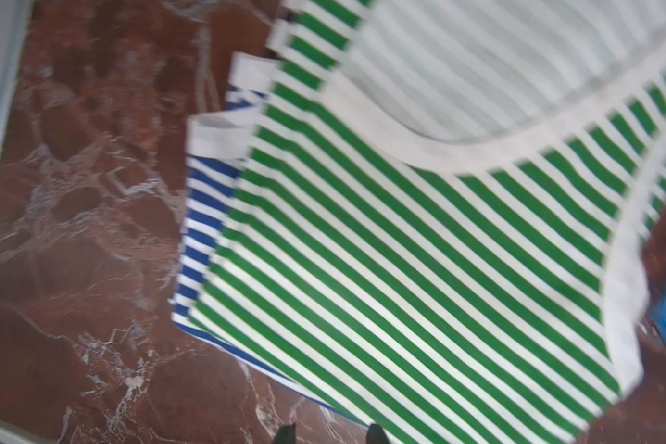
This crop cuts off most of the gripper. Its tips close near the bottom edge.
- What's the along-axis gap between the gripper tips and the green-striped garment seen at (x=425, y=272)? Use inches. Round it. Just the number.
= 4
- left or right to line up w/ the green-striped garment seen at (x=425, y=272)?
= right
